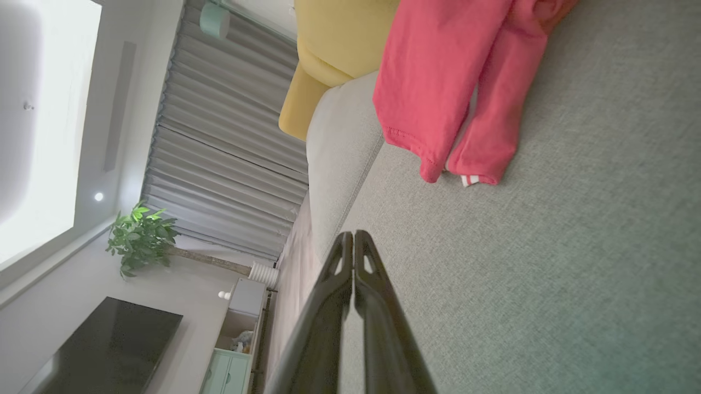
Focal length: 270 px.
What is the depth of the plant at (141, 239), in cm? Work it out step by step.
Actual size ≈ 78.5 cm
Opposite edges: (130, 276), (151, 209)
Size in pixels = √((151 − 130)² + (276 − 209)²) = 70 px
Depth = focal length × actual size ÷ size in pixels = 270 × 78.5 ÷ 70 = 302.8 cm
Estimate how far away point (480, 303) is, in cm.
15.8
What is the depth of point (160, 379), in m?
2.130
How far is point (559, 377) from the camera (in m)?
0.115
